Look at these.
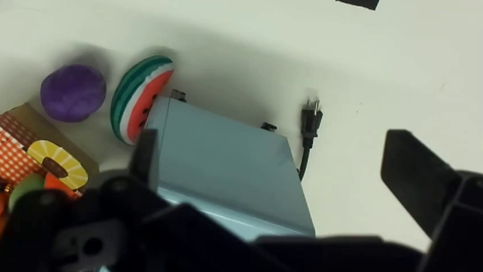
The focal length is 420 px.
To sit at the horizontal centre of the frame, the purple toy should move right.
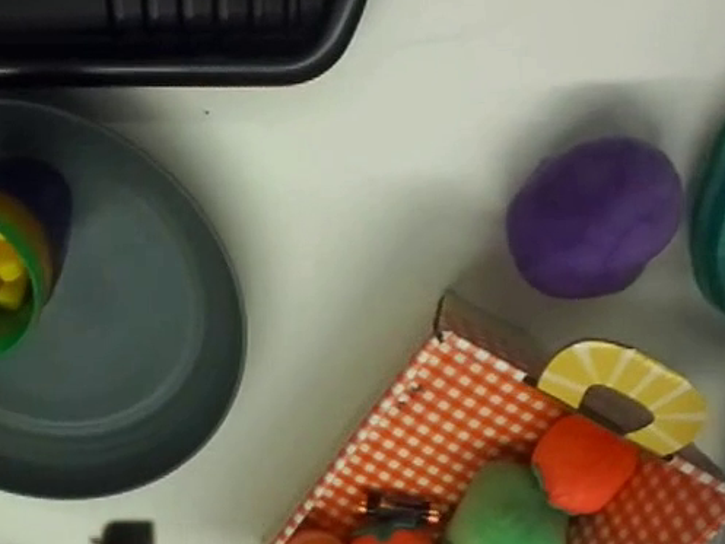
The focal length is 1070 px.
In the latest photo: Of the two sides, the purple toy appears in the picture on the right.
